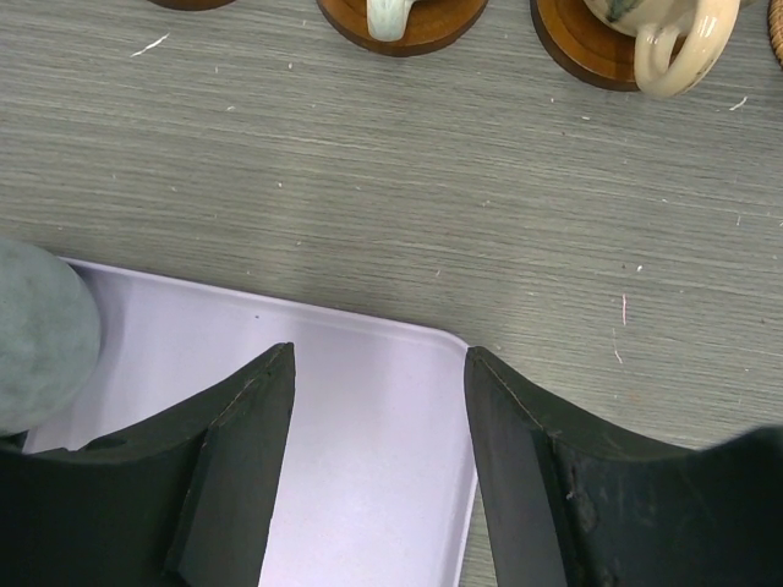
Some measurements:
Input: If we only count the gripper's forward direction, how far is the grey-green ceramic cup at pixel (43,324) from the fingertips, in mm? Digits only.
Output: 32
